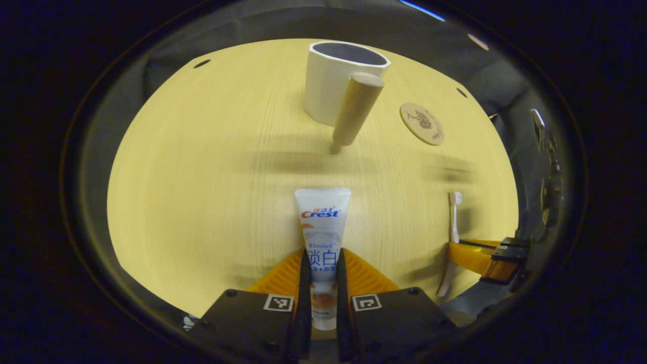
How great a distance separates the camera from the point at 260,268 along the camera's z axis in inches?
5.39

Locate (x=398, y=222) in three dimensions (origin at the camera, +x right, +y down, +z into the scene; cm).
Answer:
(8.8, 4.9, 17.1)

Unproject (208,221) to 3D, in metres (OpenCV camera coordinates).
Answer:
(-0.127, 0.044, 0.141)

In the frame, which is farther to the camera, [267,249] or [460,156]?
[460,156]

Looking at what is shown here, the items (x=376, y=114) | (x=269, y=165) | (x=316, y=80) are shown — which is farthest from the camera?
(x=376, y=114)

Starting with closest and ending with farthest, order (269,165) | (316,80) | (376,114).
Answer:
1. (316,80)
2. (269,165)
3. (376,114)

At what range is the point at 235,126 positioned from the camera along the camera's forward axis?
0.18m

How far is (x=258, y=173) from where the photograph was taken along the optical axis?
0.538 ft

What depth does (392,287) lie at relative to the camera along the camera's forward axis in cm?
7.8

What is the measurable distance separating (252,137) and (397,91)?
0.28m

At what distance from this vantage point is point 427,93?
0.27m

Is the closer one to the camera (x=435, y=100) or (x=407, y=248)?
(x=407, y=248)

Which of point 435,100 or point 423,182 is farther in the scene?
point 435,100

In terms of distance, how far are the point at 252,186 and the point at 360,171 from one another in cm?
12.0

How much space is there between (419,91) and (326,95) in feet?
0.93

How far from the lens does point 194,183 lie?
0.489 feet

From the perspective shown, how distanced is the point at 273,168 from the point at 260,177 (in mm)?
19

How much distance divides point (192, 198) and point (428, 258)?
311mm

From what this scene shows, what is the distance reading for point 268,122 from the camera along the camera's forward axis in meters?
0.18

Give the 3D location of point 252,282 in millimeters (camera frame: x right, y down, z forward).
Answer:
(-75, 116, 130)

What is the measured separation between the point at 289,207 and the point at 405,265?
16.0 cm

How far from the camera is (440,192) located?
0.630ft

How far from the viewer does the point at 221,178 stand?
0.16 metres
